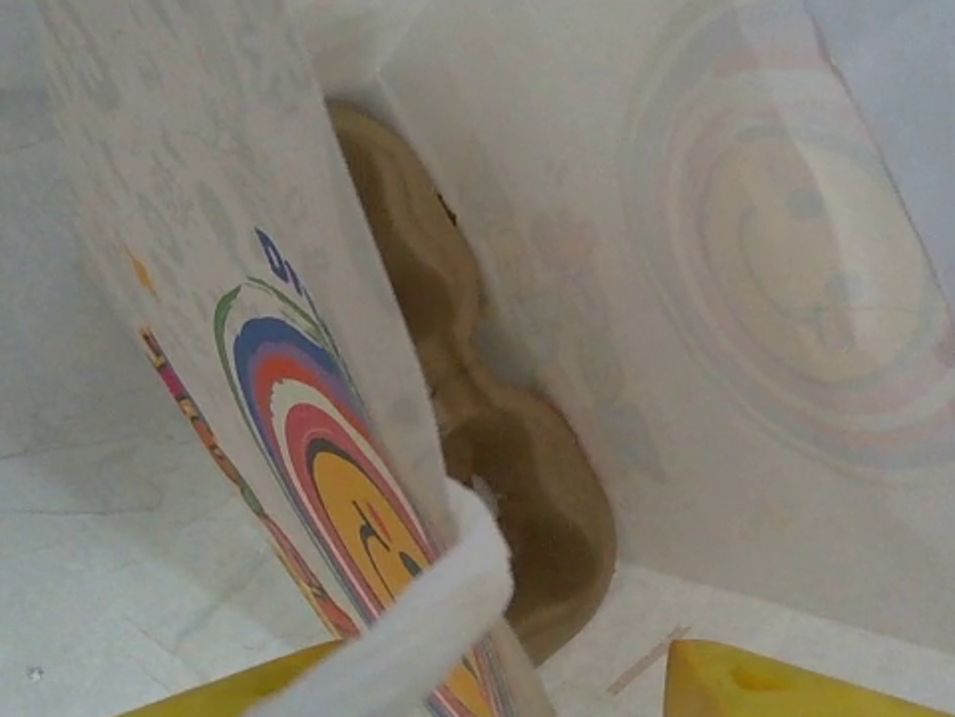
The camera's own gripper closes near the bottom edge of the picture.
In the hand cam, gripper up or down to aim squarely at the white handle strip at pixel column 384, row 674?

Up

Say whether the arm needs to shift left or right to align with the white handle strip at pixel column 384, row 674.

Left

